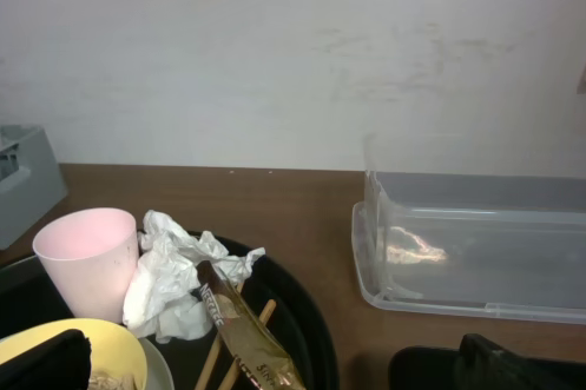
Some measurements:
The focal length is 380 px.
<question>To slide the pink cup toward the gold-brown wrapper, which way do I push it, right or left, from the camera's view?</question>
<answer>Right</answer>
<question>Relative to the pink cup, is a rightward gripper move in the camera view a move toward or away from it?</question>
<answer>Away from</answer>
